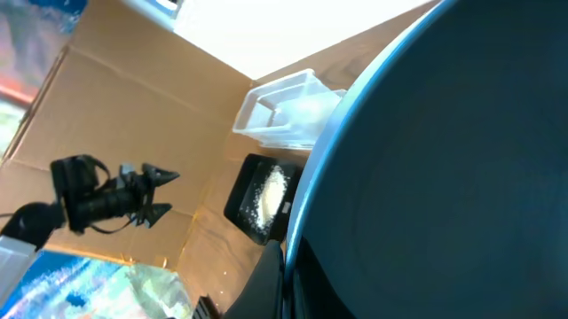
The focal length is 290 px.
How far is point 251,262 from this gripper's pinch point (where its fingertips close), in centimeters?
59.5

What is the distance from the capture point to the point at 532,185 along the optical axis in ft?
0.45

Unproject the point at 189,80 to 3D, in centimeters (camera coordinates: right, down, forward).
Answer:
(-34.7, -29.5, 108.5)

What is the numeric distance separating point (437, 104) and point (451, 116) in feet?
0.03

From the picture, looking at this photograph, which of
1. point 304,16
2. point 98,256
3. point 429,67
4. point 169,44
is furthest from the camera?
point 169,44

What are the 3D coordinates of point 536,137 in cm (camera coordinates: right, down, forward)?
(11.6, -0.9, 12.9)

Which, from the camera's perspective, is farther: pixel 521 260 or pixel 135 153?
pixel 135 153

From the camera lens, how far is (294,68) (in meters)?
0.90

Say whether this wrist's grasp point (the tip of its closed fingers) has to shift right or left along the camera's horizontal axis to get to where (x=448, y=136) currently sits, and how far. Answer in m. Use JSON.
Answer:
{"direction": "right", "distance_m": 0.070}

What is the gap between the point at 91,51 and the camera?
926 millimetres

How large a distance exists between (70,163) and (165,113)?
0.56 m

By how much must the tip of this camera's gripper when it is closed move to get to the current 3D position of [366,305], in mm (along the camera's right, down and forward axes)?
(38, 31, 32)

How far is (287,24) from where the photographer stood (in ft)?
2.47

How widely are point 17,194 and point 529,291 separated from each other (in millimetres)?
1159

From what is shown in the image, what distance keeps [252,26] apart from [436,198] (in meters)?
0.82

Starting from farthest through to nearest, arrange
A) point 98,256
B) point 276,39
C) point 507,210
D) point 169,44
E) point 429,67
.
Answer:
1. point 169,44
2. point 98,256
3. point 276,39
4. point 507,210
5. point 429,67

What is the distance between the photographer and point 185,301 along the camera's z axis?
1.05 metres

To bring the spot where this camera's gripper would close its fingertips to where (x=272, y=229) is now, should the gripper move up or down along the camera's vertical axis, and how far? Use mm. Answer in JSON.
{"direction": "down", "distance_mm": 120}

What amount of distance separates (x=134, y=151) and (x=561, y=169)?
1.08m

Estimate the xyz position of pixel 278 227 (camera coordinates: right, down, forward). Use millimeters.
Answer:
(-7, 147, 611)

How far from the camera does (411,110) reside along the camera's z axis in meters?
0.11

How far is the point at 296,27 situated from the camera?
74.7 centimetres

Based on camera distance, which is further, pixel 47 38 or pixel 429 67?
pixel 47 38

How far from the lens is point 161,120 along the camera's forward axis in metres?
1.04

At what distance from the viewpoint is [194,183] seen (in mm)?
1111

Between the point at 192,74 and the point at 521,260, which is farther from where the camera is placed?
the point at 192,74
